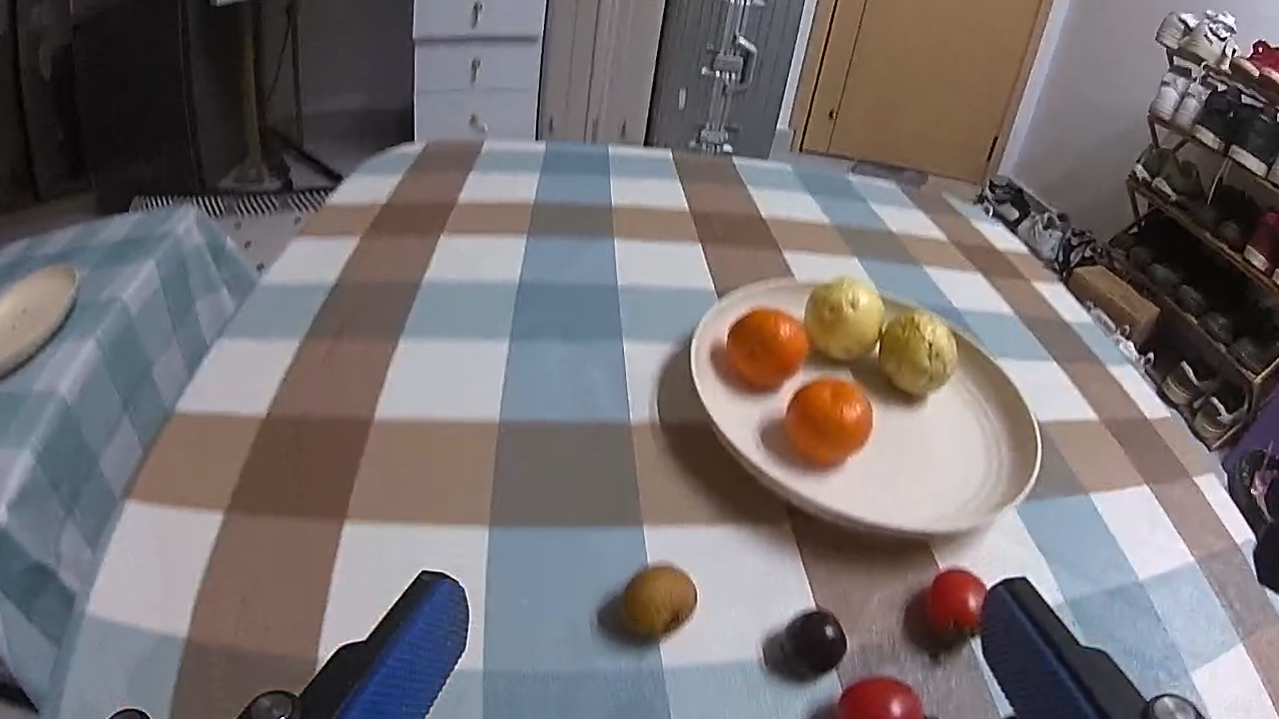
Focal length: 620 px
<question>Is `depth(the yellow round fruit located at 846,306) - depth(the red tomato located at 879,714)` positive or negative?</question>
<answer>positive</answer>
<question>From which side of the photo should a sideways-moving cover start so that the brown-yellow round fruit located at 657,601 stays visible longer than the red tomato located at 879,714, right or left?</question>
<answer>right</answer>
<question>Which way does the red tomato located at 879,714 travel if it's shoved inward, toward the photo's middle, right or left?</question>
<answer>left</answer>
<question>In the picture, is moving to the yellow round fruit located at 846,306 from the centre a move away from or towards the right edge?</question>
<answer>towards</answer>
